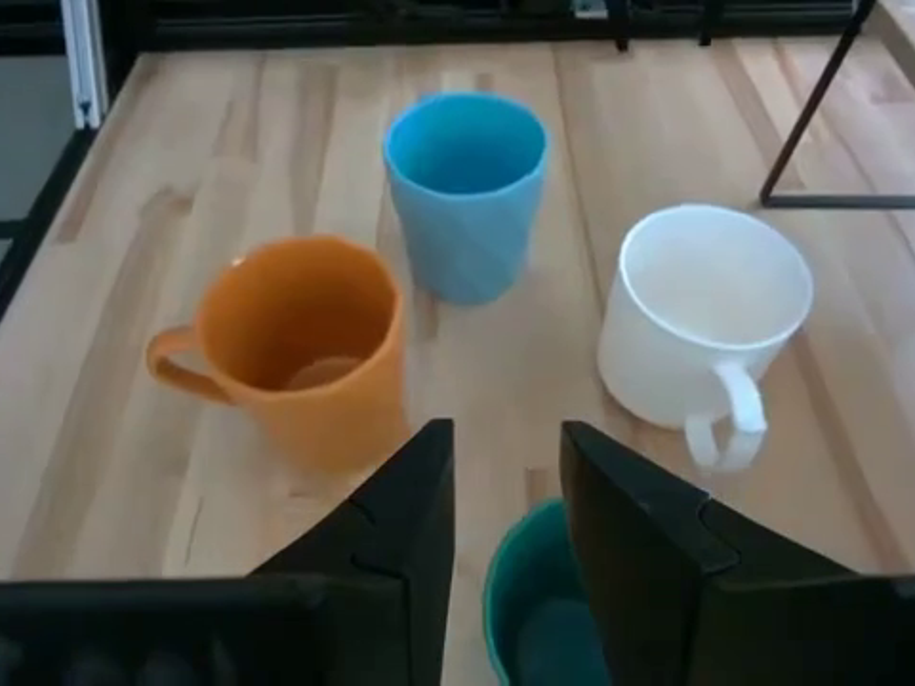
Which way should the wrist shift in the image, left or right, to go from hovering above the orange mug at x=296, y=332 to hovering above the teal cup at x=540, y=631?
Right.
Moving from the orange mug at x=296, y=332 to the blue mug at x=464, y=149, does the horizontal pixel coordinate increase?
Yes.
Cutting the photo along a vertical line between the white mug at x=710, y=298 and the teal cup, which half, left or right, would the white mug at x=710, y=298 end up in?
Right.
In standard image coordinates, where y grows downward, which of the blue mug at x=464, y=149 or the teal cup has the larger y value?
The teal cup.
After giving the photo a quarter turn to the right, is the gripper above or below the white mug at x=710, y=298?
Above.
Reading the picture as a north-up map, is the orange mug at x=296, y=332 further south than the teal cup?
No.
